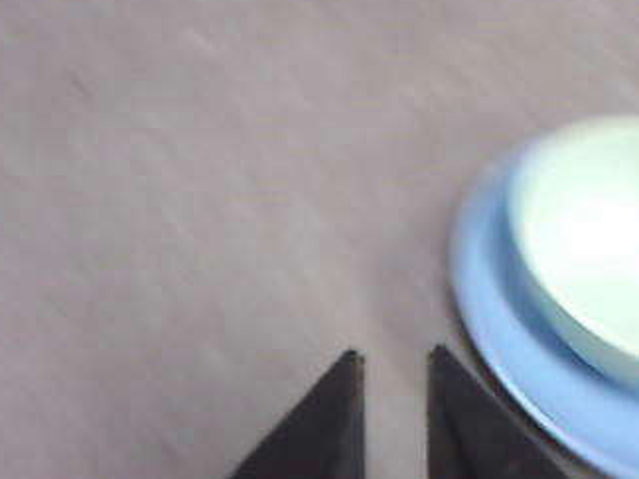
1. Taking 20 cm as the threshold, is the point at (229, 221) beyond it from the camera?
yes
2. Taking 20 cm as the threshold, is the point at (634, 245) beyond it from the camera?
yes
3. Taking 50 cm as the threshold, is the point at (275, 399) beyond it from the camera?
no
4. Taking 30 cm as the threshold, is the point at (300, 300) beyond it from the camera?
yes
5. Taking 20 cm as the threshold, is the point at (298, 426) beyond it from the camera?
no
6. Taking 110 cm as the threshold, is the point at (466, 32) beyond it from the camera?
no
